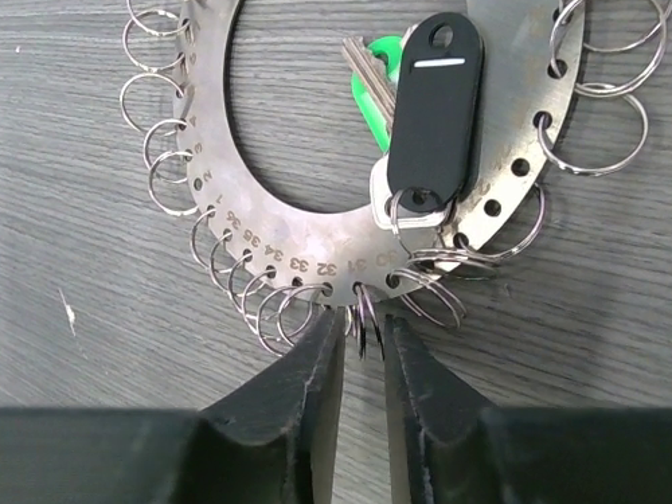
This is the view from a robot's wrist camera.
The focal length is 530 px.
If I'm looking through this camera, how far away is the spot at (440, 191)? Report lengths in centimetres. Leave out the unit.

12.9

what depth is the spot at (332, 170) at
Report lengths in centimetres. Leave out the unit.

16.0

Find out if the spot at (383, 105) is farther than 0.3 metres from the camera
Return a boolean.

false

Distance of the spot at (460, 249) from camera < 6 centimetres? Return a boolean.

false

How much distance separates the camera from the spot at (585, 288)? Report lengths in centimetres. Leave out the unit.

12.0

